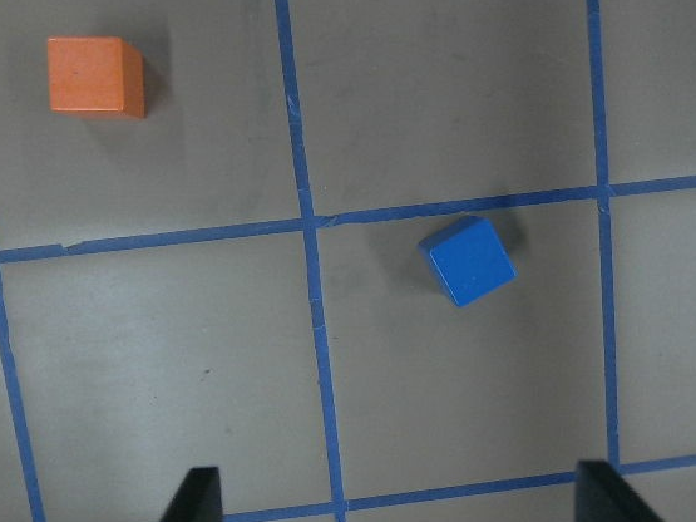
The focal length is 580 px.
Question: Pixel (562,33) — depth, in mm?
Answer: Approximately 451 mm

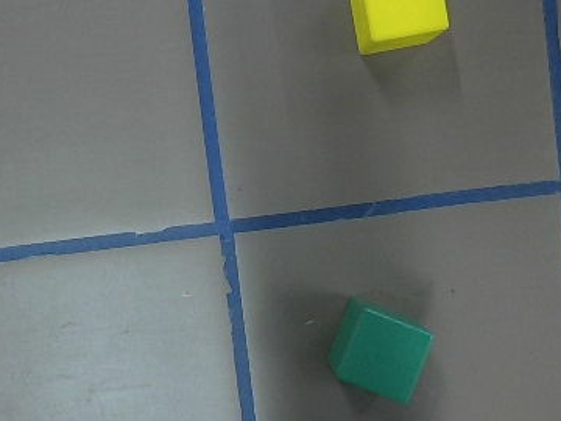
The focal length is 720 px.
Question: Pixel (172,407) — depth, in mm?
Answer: Approximately 502 mm

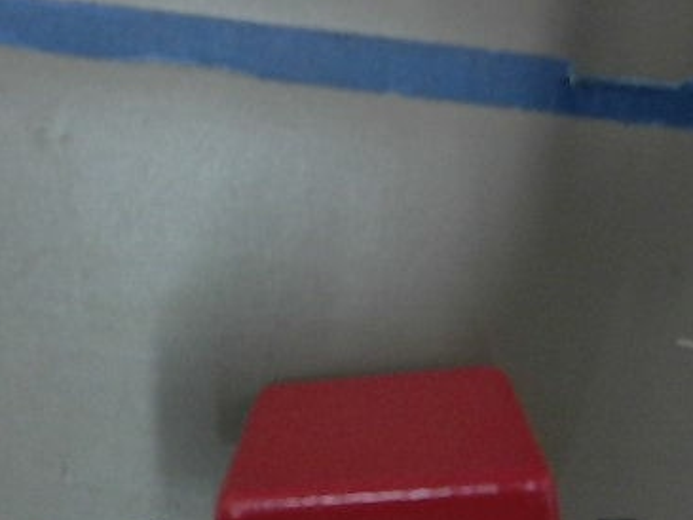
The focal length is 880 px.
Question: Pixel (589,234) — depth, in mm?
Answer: Approximately 164 mm

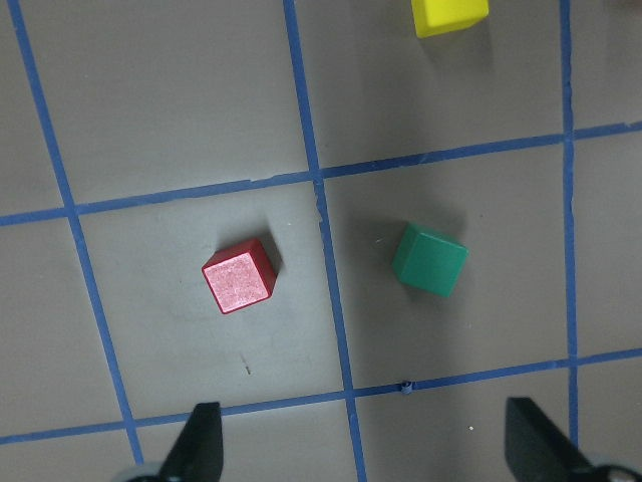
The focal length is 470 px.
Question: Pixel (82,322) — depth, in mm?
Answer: Approximately 469 mm

